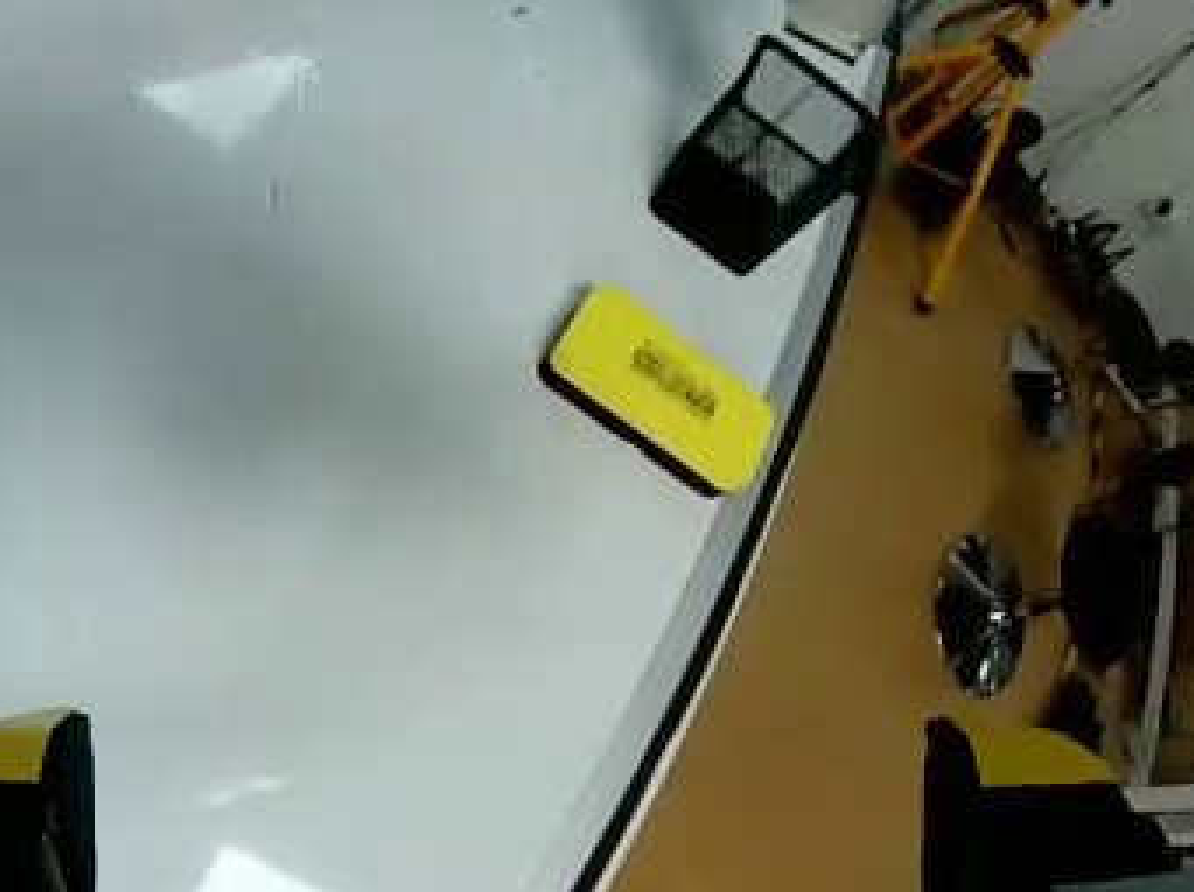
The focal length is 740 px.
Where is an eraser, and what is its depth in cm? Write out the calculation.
Pixel: (663, 390)
Opposite edges: (565, 322), (762, 463)
Apparent size = √((762 - 565)² + (463 - 322)²) = 242 px
Real size ≈ 11.3 cm
Distance = focal length · real size / apparent size = 740 · 11.3 / 242 = 34.6 cm
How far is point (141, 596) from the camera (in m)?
0.253
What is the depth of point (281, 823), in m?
0.240
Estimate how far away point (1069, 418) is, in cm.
176.9
